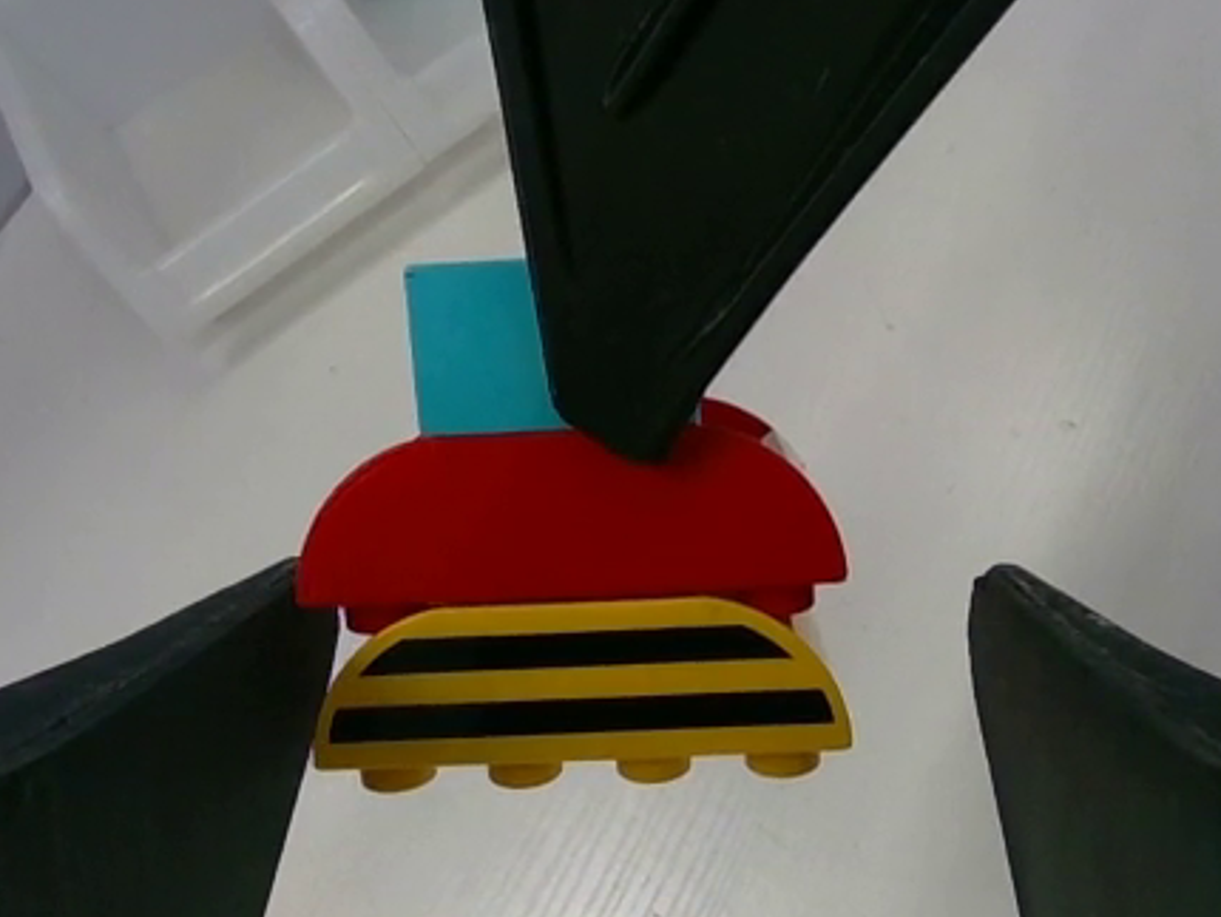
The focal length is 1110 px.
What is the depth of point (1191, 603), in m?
0.315
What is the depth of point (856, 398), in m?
0.368
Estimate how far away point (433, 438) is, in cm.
12.3
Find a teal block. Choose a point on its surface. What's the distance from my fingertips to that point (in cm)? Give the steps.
Where the fingertips would meet: at (643, 587), depth ≈ 14.9 cm
Teal block: at (472, 313), depth ≈ 12.2 cm
Ahead = object depth - fingertip depth = 12.2 - 14.9 = -2.7 cm
Right of the fingertips ≈ -1.8 cm
Down from the fingertips ≈ -3.3 cm
Total distance = sqrt(ahead^2 + right^2 + down^2) = sqrt((-2.7)^2 + (-1.8)^2 + (-3.3)^2) = 4.6 cm
